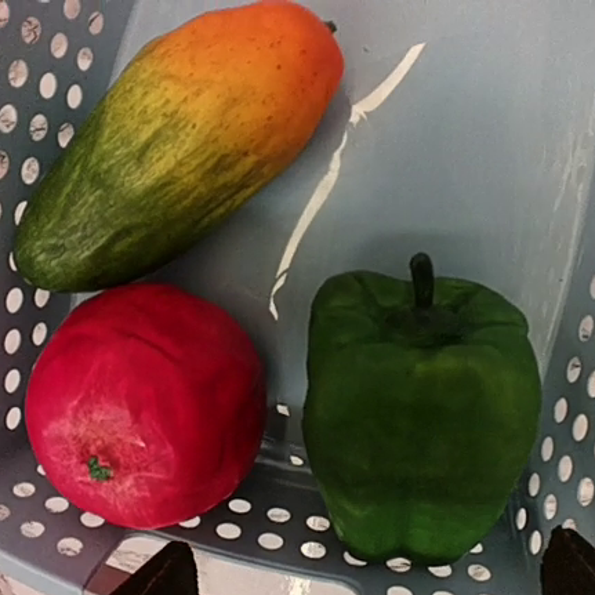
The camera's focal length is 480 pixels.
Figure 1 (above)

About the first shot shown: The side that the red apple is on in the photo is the left.
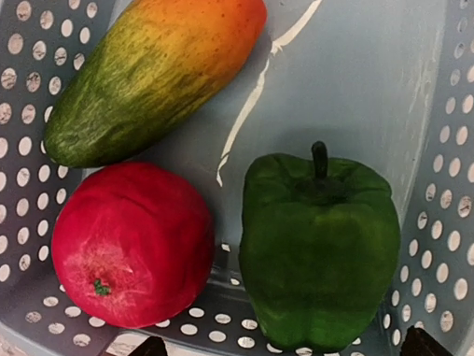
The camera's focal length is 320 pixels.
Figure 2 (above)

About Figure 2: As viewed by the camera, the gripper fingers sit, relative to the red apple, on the right.
